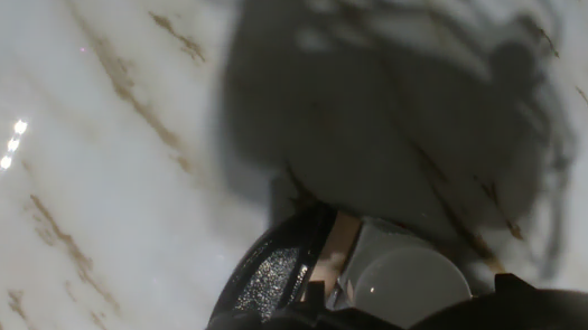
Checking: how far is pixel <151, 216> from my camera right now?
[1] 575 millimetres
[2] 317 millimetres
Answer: [2] 317 millimetres
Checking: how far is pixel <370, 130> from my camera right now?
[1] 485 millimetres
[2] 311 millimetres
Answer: [2] 311 millimetres
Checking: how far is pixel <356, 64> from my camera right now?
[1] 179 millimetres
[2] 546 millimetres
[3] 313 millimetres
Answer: [3] 313 millimetres
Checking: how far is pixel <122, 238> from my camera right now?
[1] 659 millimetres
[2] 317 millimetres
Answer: [2] 317 millimetres
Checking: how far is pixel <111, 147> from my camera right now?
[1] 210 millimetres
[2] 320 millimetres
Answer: [2] 320 millimetres
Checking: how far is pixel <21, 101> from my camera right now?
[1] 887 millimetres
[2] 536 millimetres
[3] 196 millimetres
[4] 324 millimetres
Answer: [4] 324 millimetres
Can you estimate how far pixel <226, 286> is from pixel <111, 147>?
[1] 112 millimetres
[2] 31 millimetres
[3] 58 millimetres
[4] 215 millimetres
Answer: [1] 112 millimetres
